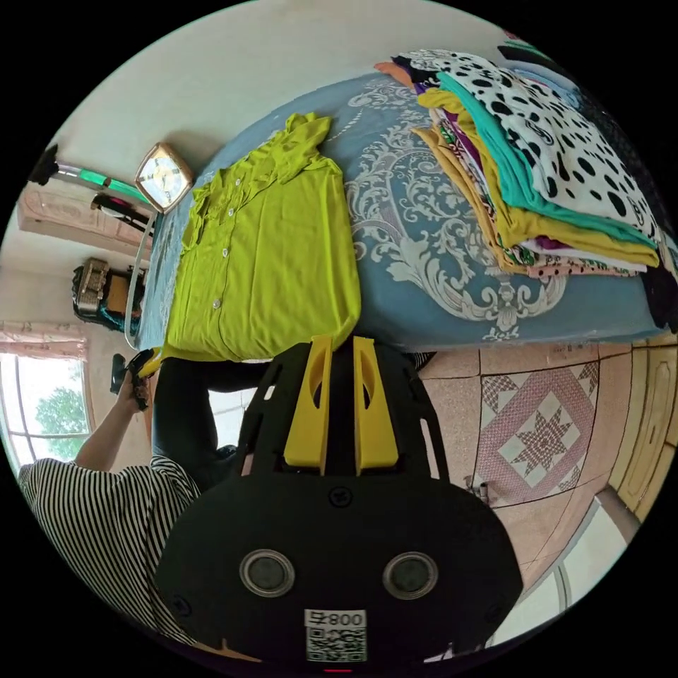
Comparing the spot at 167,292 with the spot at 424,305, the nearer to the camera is the spot at 424,305.
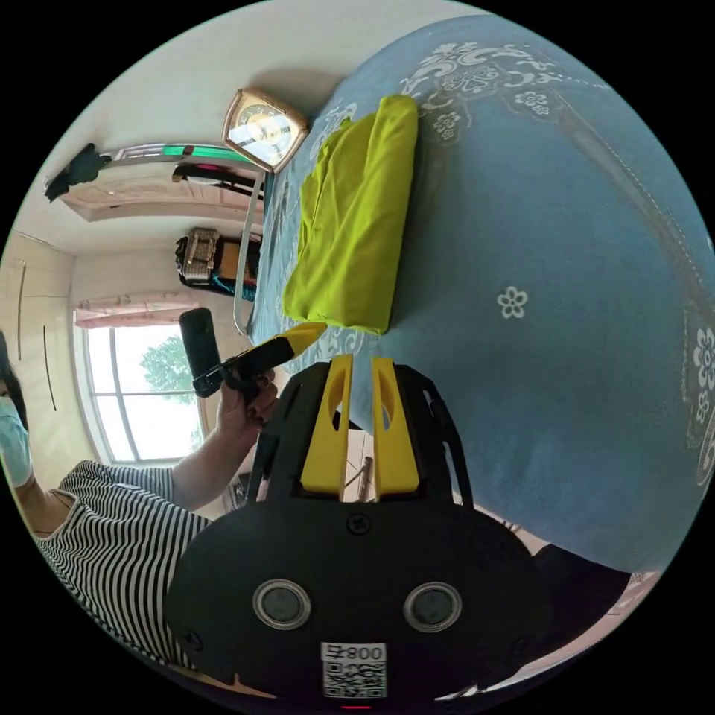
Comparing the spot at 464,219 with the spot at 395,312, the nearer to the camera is the spot at 464,219.
